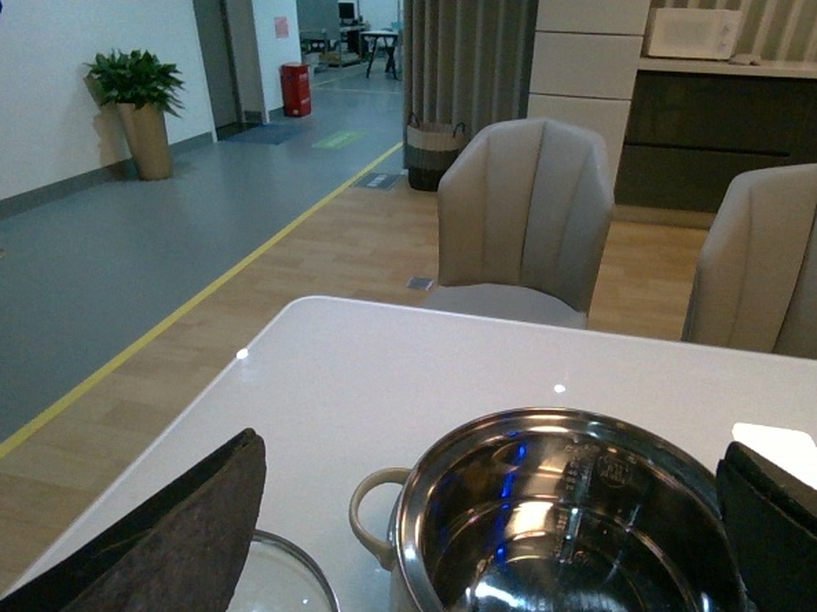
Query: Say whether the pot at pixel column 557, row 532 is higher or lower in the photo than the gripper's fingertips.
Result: In the photo, the pot at pixel column 557, row 532 appears lower than the gripper's fingertips.
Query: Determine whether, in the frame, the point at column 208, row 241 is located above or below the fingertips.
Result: In the frame, the point at column 208, row 241 is above the fingertips.
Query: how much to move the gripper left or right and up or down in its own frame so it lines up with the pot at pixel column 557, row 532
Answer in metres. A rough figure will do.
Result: To center the pot at pixel column 557, row 532 on the tool axis, the gripper moves 0.09 metres to the right and 0.30 metres down.
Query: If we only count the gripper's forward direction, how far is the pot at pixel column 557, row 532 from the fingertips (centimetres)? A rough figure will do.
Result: 24 centimetres forward.
